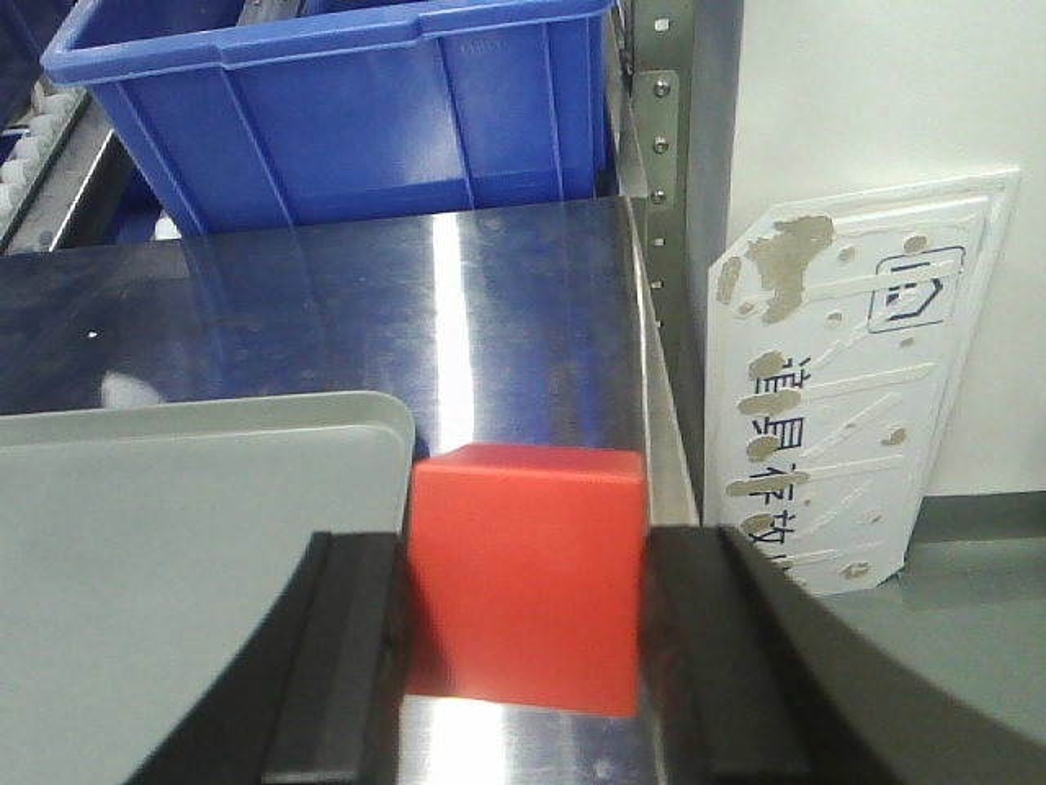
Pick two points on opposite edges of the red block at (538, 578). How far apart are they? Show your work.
Real span: about 3.1 cm
Edge pixels: (413, 572), (639, 583)
Span in the image = sqrt((639 - 413)^2 + (583 - 572)^2) = 226 px
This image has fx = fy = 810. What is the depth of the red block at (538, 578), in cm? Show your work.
Depth = focal length * real span / span in the image = 810 * 3.1 / 226 = 11.1 cm
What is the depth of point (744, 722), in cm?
7.9
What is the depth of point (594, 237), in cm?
53.7
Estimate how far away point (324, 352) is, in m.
0.483
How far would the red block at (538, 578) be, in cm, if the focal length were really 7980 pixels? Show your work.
Depth = focal length * real span / span in the image = 7980 * 3.1 / 226 = 109.5 cm
